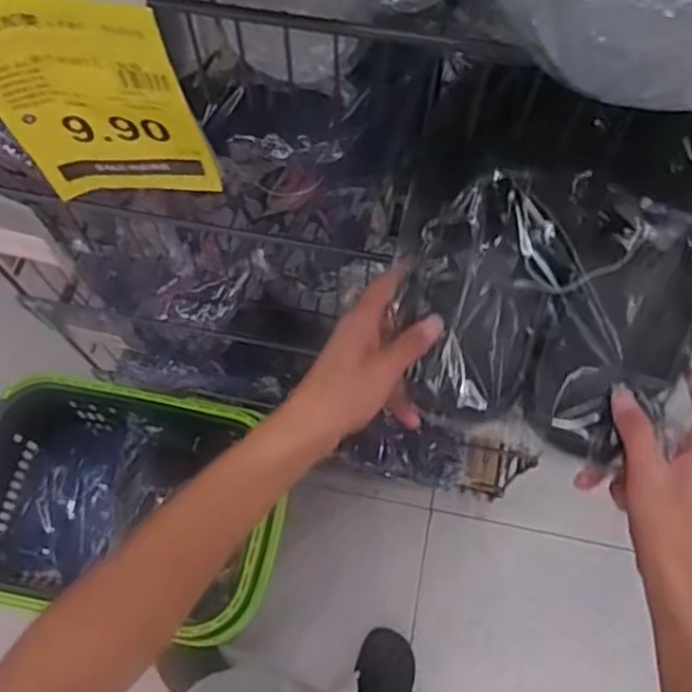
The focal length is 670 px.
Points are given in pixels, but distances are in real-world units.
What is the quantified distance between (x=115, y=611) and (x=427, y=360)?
26.1 cm

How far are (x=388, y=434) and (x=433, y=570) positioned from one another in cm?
37.8

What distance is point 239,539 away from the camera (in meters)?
0.444

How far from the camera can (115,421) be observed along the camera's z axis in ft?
4.051

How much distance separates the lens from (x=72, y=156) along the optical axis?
525 mm

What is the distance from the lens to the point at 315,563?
4.747ft

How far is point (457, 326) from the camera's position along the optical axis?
48.5 cm

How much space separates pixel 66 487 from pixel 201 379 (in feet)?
0.992

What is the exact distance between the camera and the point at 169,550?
42.4 cm

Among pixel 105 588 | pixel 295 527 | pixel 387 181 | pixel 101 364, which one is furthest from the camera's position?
pixel 295 527

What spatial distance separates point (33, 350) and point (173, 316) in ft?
3.303

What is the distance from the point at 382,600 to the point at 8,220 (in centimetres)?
107.2

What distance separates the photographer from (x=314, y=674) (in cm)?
140.5

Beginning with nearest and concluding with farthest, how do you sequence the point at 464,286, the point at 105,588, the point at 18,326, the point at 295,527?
the point at 105,588 < the point at 464,286 < the point at 295,527 < the point at 18,326

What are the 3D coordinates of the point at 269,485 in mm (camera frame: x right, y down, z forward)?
(-50, 90, 440)

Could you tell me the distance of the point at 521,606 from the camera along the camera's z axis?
4.557 ft

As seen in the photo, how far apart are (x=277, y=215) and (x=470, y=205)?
0.682 feet

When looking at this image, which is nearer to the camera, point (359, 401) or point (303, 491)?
point (359, 401)

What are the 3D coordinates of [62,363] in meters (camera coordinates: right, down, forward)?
(-0.776, 0.047, 1.831)

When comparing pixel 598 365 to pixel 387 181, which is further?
pixel 387 181

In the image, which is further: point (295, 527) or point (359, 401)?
point (295, 527)

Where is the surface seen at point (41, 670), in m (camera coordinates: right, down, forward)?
(-0.180, 0.191, 0.402)

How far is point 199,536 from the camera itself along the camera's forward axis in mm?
430
